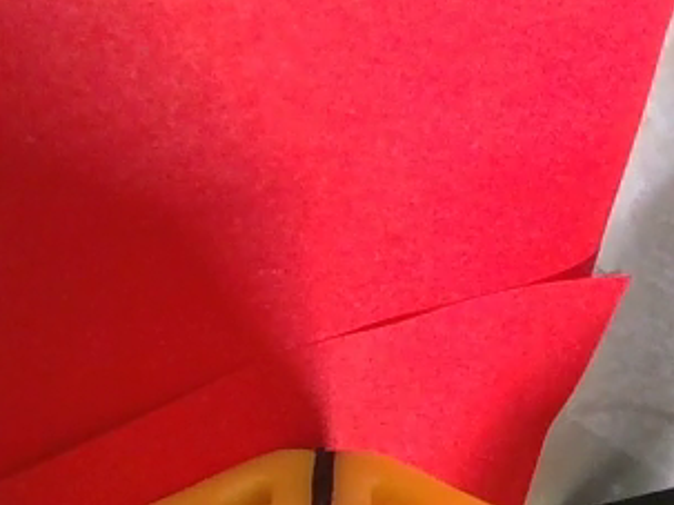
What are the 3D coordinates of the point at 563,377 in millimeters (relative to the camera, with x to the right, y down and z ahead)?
(34, 18, 133)

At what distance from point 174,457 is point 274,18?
40 millimetres

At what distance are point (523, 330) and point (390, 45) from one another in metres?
0.052

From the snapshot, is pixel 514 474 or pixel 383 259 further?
pixel 514 474

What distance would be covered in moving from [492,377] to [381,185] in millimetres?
41

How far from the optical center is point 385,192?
0.087 metres

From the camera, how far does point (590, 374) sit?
14.6cm

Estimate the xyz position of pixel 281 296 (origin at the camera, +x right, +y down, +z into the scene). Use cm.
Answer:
(-0.5, 0.4, 8.2)

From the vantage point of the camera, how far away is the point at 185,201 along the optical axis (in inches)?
2.77

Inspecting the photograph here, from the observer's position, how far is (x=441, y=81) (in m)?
0.087

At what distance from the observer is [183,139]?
0.068 m

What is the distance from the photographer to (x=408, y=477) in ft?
0.280

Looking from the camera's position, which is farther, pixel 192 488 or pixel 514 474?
pixel 514 474

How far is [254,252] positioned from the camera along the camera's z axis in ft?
0.256

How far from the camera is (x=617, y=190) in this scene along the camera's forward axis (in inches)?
4.86

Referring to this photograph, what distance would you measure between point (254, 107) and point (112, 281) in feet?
0.059

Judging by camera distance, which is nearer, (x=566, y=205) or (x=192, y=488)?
(x=192, y=488)

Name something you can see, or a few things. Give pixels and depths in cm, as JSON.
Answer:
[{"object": "paper", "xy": [283, 41], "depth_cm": 7.1}]
